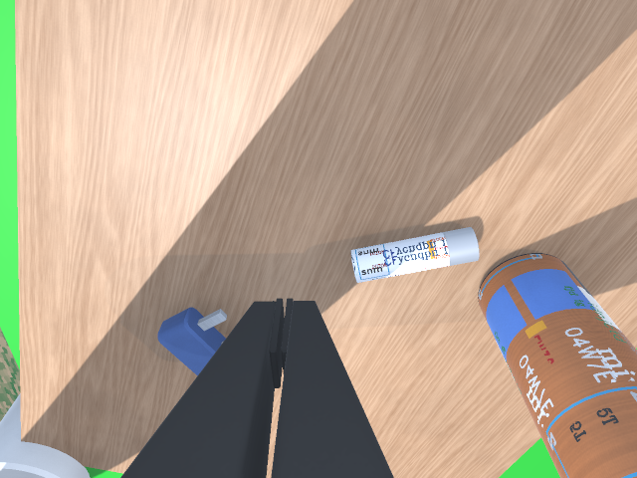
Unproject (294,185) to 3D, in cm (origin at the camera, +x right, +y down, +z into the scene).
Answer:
(-1.2, -2.7, 22.1)

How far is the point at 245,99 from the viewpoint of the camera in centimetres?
19.8

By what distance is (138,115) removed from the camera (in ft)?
0.661

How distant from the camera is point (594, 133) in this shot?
0.678 feet

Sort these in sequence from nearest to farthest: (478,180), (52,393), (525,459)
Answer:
(478,180) → (52,393) → (525,459)

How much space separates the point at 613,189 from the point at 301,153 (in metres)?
0.162

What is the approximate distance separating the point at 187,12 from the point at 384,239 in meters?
0.144

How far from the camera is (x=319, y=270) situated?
0.250 m

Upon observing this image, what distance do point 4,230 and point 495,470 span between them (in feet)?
1.299

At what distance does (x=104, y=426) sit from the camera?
329 mm

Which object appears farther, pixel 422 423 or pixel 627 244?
pixel 422 423

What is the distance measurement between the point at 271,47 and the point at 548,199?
15.9 cm

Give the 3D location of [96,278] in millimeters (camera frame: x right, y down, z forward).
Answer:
(-130, 23, 253)

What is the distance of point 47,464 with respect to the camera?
33.4 cm

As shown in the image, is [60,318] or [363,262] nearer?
[363,262]

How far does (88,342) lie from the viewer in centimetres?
28.1

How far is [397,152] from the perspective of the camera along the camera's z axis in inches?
8.34
